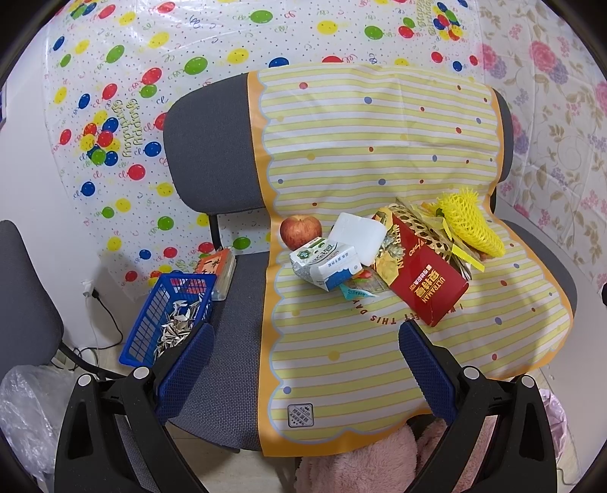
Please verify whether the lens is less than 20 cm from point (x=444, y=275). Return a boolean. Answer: false
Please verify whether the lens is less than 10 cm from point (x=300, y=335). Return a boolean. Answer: false
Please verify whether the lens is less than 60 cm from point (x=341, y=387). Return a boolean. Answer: true
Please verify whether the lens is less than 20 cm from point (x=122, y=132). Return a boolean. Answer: false
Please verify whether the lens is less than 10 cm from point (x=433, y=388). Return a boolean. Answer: true
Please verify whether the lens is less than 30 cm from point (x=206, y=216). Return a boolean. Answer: false
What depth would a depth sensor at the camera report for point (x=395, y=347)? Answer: about 26 cm
